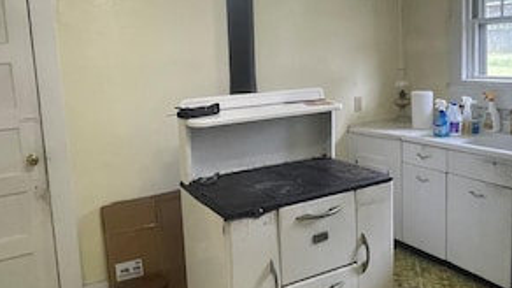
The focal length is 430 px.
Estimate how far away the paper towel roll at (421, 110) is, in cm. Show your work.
Edge pixels: (421, 90), (421, 130)
True size ≈ 29.5 cm
Size in pixels = 130 - 90 = 40 px
Depth = focal length × true size / size in pixels = 430 × 29.5 / 40 = 317.1 cm
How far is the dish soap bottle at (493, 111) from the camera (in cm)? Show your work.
Edge pixels: (492, 90), (494, 132)
True size ≈ 30.3 cm
Size in pixels = √((494 - 492)² + (132 - 90)²) = 42 px
Depth = focal length × true size / size in pixels = 430 × 30.3 / 42 = 310.2 cm
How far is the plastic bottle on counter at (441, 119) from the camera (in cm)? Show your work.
Edge pixels: (440, 98), (440, 136)
True size ≈ 26.3 cm
Size in pixels = 136 - 98 = 38 px
Depth = focal length × true size / size in pixels = 430 × 26.3 / 38 = 297.6 cm
